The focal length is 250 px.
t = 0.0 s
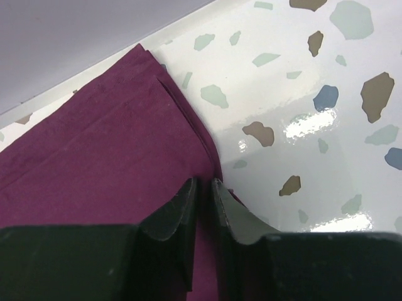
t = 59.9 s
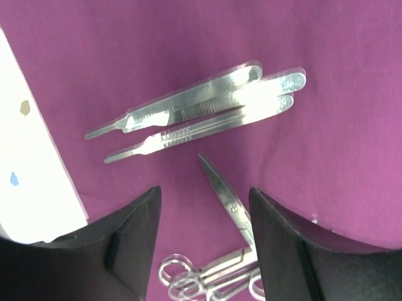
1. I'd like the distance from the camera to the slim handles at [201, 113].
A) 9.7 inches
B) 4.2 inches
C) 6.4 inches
C)
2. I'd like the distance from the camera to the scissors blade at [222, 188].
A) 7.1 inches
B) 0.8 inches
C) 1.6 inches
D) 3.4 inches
A)
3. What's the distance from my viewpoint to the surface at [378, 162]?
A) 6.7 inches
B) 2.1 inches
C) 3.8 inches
A)
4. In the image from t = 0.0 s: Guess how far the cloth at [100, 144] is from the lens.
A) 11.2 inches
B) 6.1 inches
B)
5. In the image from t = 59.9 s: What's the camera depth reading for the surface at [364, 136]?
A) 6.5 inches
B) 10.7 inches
A)
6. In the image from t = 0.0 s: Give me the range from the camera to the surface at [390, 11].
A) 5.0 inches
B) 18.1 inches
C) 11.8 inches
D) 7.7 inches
A)
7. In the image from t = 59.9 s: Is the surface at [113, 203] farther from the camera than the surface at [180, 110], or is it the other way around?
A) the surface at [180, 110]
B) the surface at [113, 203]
B)
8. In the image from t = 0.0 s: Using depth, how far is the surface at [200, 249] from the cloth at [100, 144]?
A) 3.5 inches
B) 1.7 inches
A)
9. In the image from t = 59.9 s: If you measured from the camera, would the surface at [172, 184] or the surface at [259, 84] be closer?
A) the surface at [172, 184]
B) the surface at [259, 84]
B)
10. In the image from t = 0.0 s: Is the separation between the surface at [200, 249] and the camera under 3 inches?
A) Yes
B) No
B)
